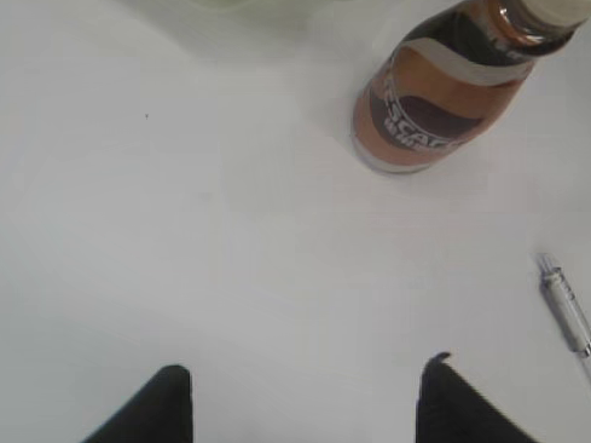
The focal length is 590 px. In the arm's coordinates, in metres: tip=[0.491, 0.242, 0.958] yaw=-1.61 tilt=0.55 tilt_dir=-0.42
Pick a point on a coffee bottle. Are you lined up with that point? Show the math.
Coffee bottle: at (452, 76)
Where the gripper would land: (215, 362)
Gap right in the image ≈ 0.083 m
Gap up in the image ≈ 0.119 m
Image right, in the arm's axes = (cos(yaw), sin(yaw)) = (cos(-1.61), sin(-1.61)) = (-0.039, -0.999)
Image up, in the arm's axes = (-sin(yaw), cos(yaw)) = (0.999, -0.039)
Move = gap right × image right + gap up × image up = 0.083 × (-0.039, -0.999) + 0.119 × (0.999, -0.039) = (0.116, -0.088) m
New position = tip + move = (0.491, 0.242) + (0.116, -0.088) = (0.607, 0.154) m
Length of the move = √(0.116² + (-0.088)²) = 0.146 m
Lined up (within 0.02 m)? 0.146 ≥ 0.02, so no
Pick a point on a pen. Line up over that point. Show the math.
Pen: at (558, 294)
Where the gripper would land: (215, 362)
Gap right in the image ≈ 0.197 m
Gap up in the image ≈ 0.040 m
Image right, in the arm's axes = (cos(yaw), sin(yaw)) = (cos(-1.61), sin(-1.61)) = (-0.039, -0.999)
Image up, in the arm's axes = (-sin(yaw), cos(yaw)) = (0.999, -0.039)
Move = gap right × image right + gap up × image up = 0.197 × (-0.039, -0.999) + 0.040 × (0.999, -0.039) = (0.032, -0.198) m
New position = tip + move = (0.491, 0.242) + (0.032, -0.198) = (0.523, 0.044) m
Length of the move = √(0.032² + (-0.198)²) = 0.201 m
Lined up already (within 0.02 m)? 0.201 ≥ 0.02, so no
